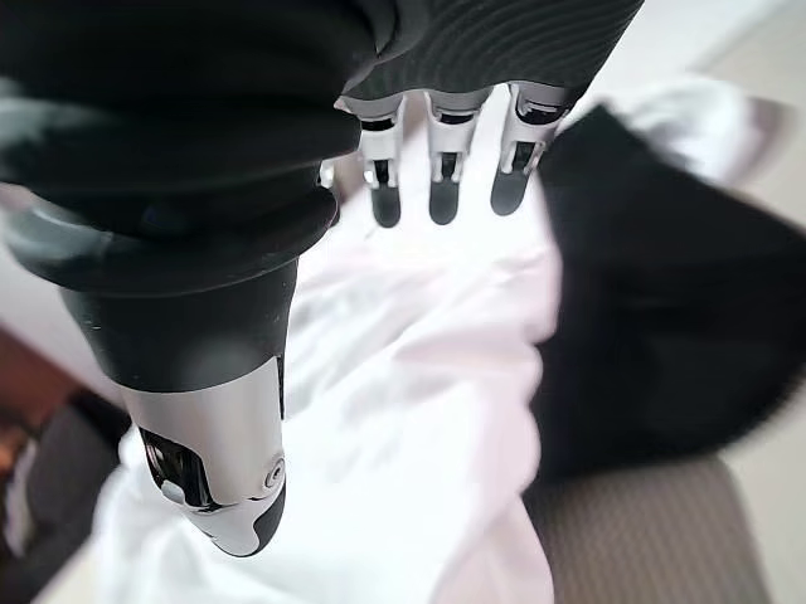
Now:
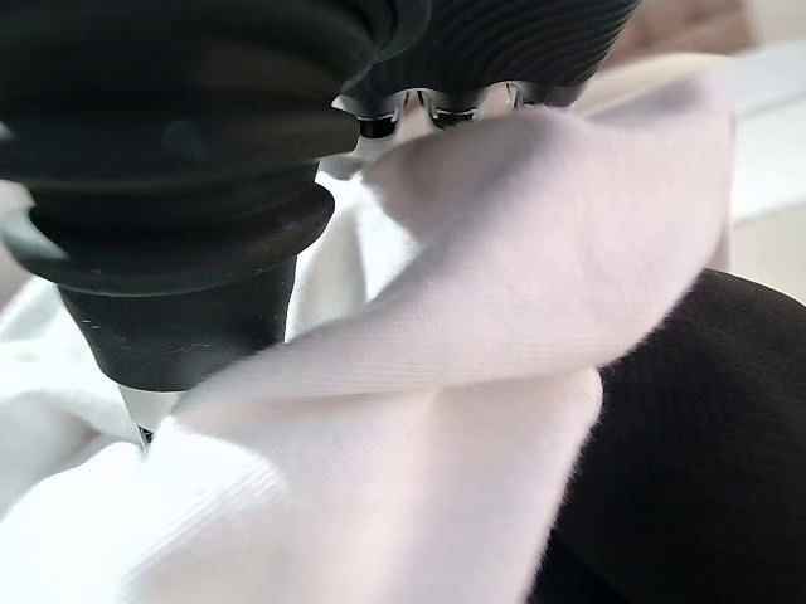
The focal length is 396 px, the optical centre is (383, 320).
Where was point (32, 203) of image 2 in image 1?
on the gripper
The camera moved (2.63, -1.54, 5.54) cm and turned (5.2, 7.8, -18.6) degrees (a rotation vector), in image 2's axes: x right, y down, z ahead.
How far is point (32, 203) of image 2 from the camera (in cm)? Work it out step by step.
Match in image 1: it moves with the camera, so can't triangulate
Depth by eye: about 6.4 cm
